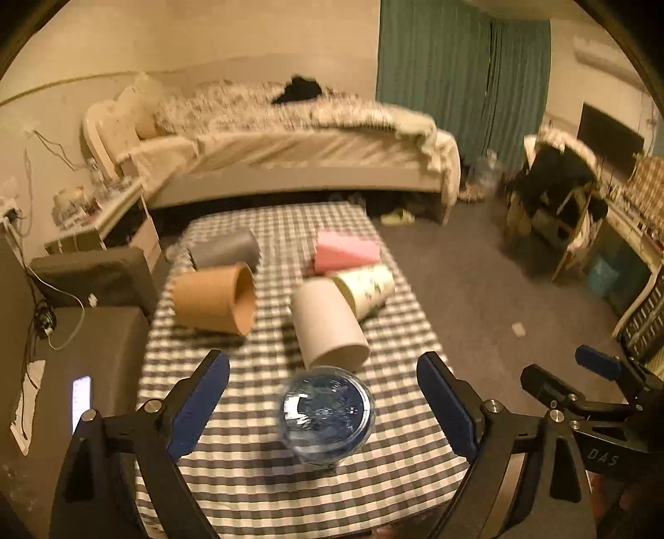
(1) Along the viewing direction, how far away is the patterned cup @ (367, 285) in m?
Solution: The distance from the camera to the patterned cup @ (367, 285) is 0.307 meters.
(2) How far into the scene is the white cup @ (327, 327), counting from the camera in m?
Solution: From the lens, the white cup @ (327, 327) is about 0.250 meters away.
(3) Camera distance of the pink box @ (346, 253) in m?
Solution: Looking through the camera, the pink box @ (346, 253) is about 0.365 meters away.
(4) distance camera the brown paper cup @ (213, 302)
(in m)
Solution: The brown paper cup @ (213, 302) has a depth from the camera of 0.264 meters.
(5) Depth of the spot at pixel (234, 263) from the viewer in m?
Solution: The distance between the lens and the spot at pixel (234, 263) is 0.359 meters.
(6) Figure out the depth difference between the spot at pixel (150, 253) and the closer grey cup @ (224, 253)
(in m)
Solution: Measured from the camera, the spot at pixel (150, 253) sits behind the grey cup @ (224, 253) by 0.758 meters.
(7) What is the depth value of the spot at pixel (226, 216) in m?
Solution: The camera sees the spot at pixel (226, 216) at a depth of 0.529 meters.
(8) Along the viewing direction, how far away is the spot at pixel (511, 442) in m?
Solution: In camera coordinates, the spot at pixel (511, 442) has a depth of 0.050 meters.
